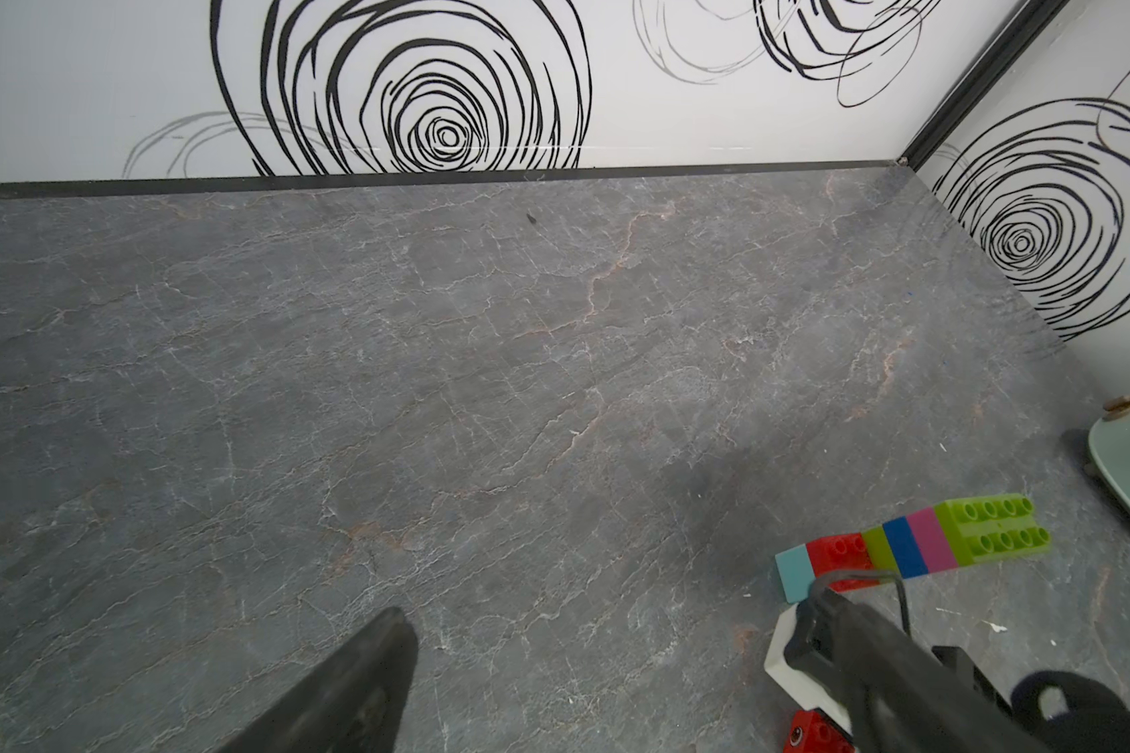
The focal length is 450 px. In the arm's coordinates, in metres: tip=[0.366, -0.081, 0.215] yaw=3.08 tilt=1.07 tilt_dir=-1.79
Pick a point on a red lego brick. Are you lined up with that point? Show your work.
Red lego brick: at (813, 739)
Where the gripper would land if it went straight down: (524, 663)
Offset right in the image ≈ 0.175 m
Offset up in the image ≈ -0.037 m
Image right, in the arm's axes = (cos(yaw), sin(yaw)) = (cos(3.08), sin(3.08)) = (-0.998, 0.062)
Image up, in the arm's axes = (-sin(yaw), cos(yaw)) = (-0.062, -0.998)
Move = offset right × image right + offset up × image up = 0.175 × (-0.998, 0.062) + (-0.037) × (-0.062, -0.998) = (-0.172, 0.048) m
Target = tip + move = (0.366, -0.081) + (-0.172, 0.048) = (0.194, -0.033) m
Length of the move = √((-0.172)² + 0.048²) = 0.179 m
Lined up (within 0.02 m)? 0.179 ≥ 0.02, so no
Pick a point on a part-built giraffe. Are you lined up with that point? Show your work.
Part-built giraffe: at (910, 549)
Where the gripper would land if it went straight down: (524, 663)
Offset right in the image ≈ 0.214 m
Offset up in the image ≈ 0.052 m
Image right, in the arm's axes = (cos(yaw), sin(yaw)) = (cos(3.08), sin(3.08)) = (-0.998, 0.062)
Image up, in the arm's axes = (-sin(yaw), cos(yaw)) = (-0.062, -0.998)
Move = offset right × image right + offset up × image up = 0.214 × (-0.998, 0.062) + 0.052 × (-0.062, -0.998) = (-0.217, -0.039) m
Target = tip + move = (0.366, -0.081) + (-0.217, -0.039) = (0.149, -0.120) m
Length of the move = √((-0.217)² + (-0.039)²) = 0.220 m
Lined up (within 0.02 m)? 0.220 ≥ 0.02, so no
